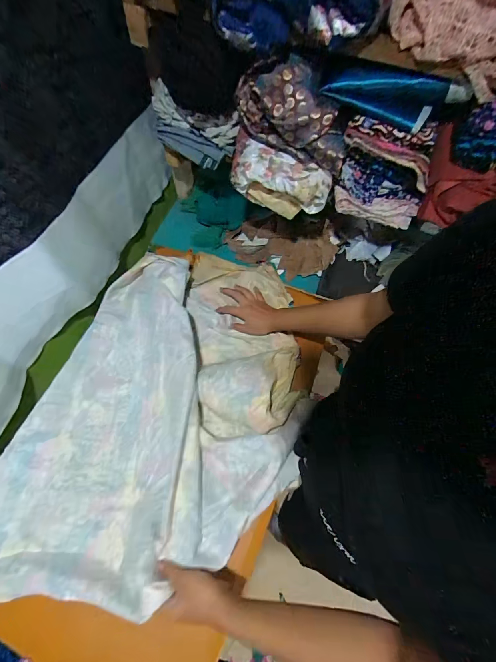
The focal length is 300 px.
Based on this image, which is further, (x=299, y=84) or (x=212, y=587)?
(x=299, y=84)

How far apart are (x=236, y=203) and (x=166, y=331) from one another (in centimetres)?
52.8

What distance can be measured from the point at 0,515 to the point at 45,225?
0.533 metres

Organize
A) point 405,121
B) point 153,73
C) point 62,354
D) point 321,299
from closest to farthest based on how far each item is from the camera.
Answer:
point 405,121, point 153,73, point 62,354, point 321,299

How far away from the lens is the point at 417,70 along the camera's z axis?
48.3 centimetres

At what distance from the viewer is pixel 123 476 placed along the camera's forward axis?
0.542 metres

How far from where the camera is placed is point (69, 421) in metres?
0.583

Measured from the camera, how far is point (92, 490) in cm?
53.5

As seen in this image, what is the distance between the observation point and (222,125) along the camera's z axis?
2.154 ft

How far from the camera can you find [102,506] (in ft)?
1.707

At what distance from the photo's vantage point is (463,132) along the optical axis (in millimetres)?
514

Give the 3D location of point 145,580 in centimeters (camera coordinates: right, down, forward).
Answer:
(-13.4, 32.6, 39.7)

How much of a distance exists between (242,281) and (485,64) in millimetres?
529

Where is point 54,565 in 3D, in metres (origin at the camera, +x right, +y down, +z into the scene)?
(-0.301, 0.364, 0.473)

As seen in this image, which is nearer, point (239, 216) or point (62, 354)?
point (62, 354)

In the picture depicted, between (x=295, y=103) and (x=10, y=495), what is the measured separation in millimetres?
845

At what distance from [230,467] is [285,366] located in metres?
0.215

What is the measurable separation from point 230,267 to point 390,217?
0.375m

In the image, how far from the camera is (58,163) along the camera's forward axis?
589 mm

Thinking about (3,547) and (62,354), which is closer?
(3,547)

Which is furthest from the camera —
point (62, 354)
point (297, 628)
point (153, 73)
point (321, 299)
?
point (321, 299)

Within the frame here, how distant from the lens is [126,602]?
40.4cm

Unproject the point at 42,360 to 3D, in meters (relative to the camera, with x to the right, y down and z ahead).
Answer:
(-0.492, 0.070, 0.730)
